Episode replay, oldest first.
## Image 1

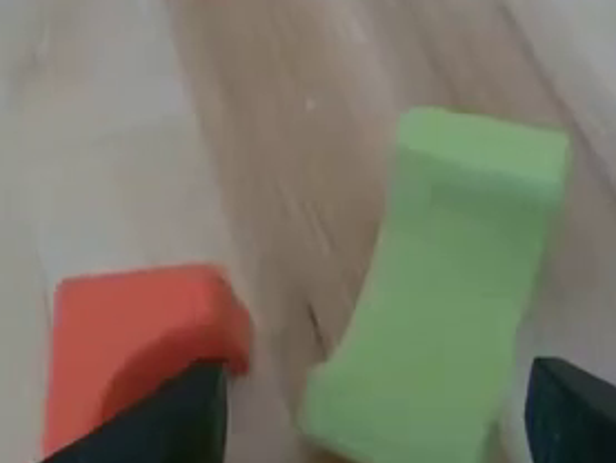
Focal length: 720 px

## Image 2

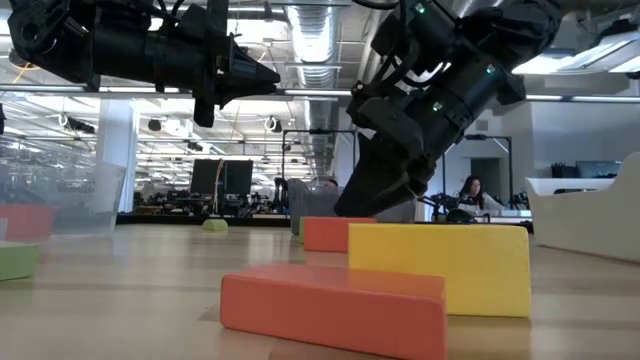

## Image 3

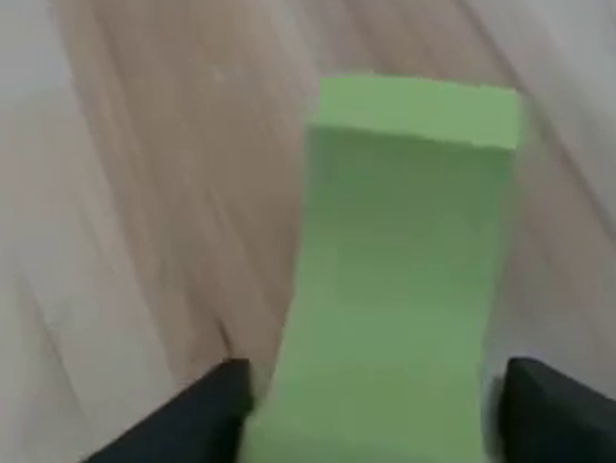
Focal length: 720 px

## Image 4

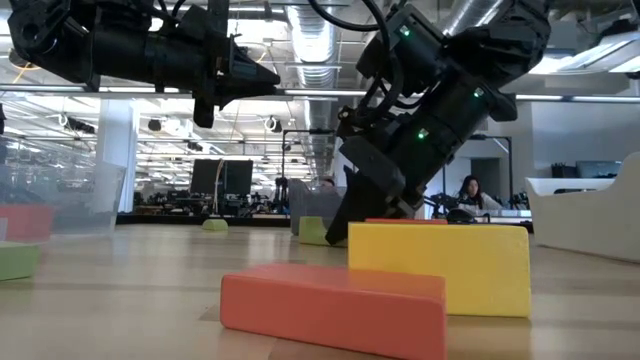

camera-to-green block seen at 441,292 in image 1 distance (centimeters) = 12
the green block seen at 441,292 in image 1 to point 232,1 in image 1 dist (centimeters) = 10
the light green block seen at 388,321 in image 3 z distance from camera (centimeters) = 10
